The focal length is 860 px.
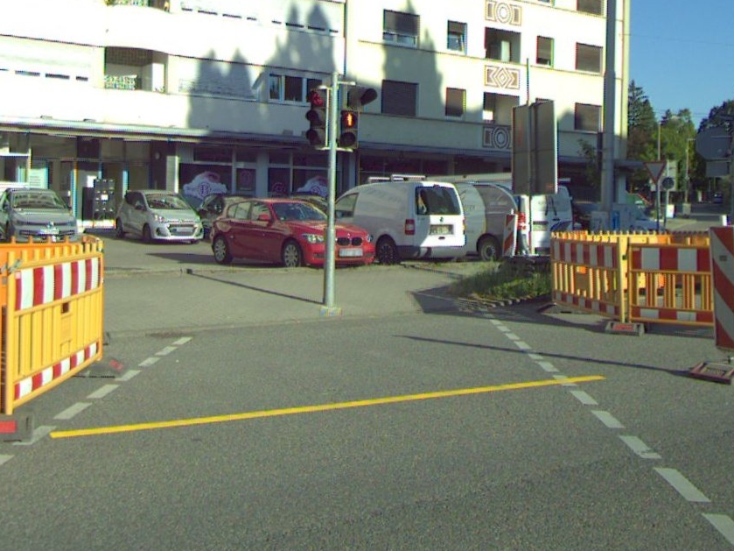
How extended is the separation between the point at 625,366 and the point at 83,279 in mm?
4779

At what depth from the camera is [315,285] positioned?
45.7 ft

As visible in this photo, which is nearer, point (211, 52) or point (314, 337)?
point (314, 337)

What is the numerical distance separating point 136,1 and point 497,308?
20161 millimetres

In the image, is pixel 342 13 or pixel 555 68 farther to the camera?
pixel 555 68

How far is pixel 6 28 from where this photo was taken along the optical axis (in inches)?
1003

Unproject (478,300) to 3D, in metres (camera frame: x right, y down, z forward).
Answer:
(1.67, 0.33, 13.66)

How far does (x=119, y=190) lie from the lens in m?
29.7

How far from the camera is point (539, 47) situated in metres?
40.8

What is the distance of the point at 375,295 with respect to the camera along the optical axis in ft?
44.0

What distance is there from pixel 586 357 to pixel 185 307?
518 centimetres

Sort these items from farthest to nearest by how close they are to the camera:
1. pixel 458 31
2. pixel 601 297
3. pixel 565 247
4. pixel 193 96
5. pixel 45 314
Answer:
pixel 458 31 > pixel 193 96 > pixel 565 247 > pixel 601 297 > pixel 45 314

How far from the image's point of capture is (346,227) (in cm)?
1680

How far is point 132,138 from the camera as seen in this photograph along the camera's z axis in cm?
2988

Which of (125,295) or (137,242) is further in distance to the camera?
(137,242)

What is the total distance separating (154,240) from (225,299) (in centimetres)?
1187

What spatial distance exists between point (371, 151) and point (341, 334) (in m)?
27.5

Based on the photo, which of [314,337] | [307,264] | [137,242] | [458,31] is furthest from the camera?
[458,31]

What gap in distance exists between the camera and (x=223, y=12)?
30369 mm

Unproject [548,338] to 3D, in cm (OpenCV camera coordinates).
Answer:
(190, 62, 971)

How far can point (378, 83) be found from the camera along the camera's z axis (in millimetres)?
35157

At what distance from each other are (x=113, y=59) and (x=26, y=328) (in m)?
25.5

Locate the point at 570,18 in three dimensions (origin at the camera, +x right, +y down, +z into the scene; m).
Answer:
(9.61, -11.76, 41.93)
